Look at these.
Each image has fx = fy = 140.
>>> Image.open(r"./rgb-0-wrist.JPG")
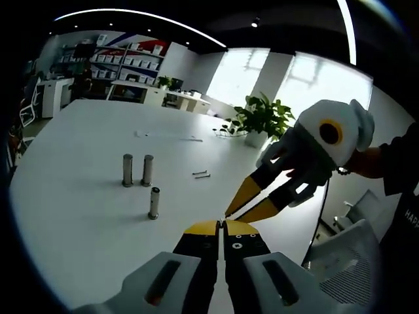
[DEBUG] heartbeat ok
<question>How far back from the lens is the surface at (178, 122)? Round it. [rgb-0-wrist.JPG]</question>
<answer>0.7 m.</answer>
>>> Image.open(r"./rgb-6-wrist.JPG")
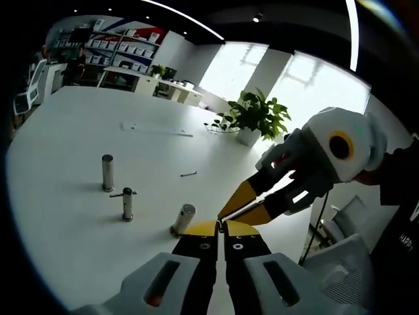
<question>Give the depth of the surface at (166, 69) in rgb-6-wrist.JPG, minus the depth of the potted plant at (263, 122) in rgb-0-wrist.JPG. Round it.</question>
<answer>1.9 m.</answer>
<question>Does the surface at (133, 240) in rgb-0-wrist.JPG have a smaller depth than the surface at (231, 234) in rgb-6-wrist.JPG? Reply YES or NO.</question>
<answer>NO.</answer>
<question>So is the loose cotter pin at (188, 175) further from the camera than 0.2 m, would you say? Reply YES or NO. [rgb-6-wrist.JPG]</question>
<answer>YES.</answer>
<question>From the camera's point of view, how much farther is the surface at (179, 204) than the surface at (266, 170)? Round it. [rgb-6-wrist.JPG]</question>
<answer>0.1 m.</answer>
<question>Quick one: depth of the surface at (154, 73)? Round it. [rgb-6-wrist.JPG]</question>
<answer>2.5 m.</answer>
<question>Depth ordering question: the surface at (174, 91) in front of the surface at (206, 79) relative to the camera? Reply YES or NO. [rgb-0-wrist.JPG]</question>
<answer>YES.</answer>
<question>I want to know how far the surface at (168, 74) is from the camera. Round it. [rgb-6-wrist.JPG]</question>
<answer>3.0 m.</answer>
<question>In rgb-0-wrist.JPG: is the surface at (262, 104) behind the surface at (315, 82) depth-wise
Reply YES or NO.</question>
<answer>NO.</answer>
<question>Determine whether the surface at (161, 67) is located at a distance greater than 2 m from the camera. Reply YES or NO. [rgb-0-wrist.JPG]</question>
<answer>YES.</answer>
